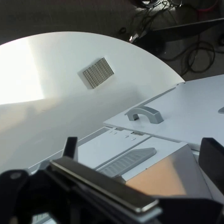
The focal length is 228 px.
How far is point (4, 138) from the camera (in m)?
0.63
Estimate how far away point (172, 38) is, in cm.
144.3
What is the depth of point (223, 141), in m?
0.22
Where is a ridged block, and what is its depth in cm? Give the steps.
Location: (98, 72)
Opposite edges: (87, 81), (109, 65)
Size in pixels = sqrt((109 - 87)^2 + (81 - 65)^2) = 27 px
Actual size ≈ 8.3 cm
Distance = focal length * actual size / size in pixels = 228 * 8.3 / 27 = 70.1 cm
